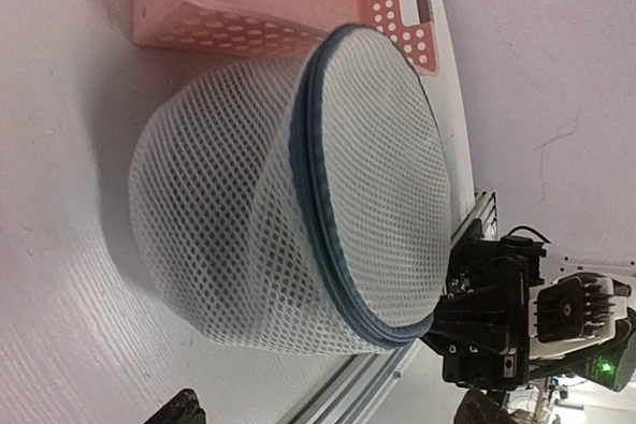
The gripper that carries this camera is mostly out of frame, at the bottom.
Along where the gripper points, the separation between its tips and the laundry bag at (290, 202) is 6 cm.
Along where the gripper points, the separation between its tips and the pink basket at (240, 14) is 13 cm.
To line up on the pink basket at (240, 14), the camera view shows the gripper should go up.
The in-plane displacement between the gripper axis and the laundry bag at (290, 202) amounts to 1 cm left and 4 cm up.
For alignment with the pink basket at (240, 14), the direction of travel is left.
